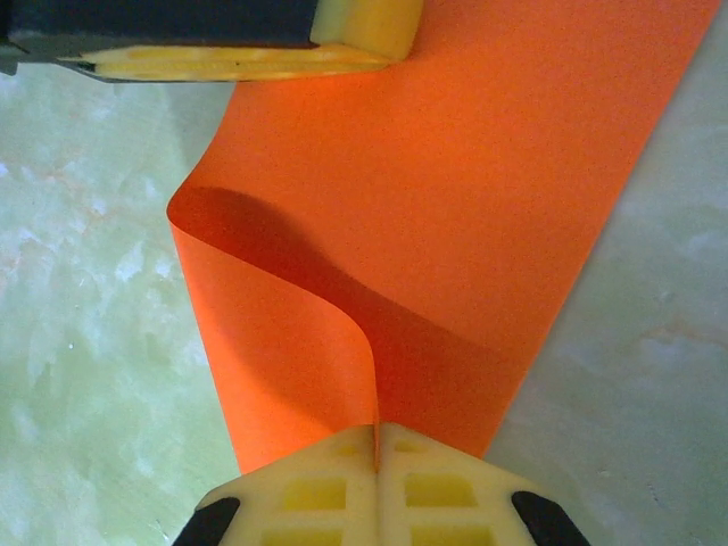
Which object lies further away from the lens, point (77, 259) or point (356, 200)? My answer is point (77, 259).
Quick one: depth of point (211, 299)? Give it in millimetres. I'd estimate 120 millimeters.
Out of point (491, 125) and point (109, 49), which is closer in? point (109, 49)
Say whether point (388, 138) is located less than 200 millimeters from the camera that shot this. (Y/N) Y.
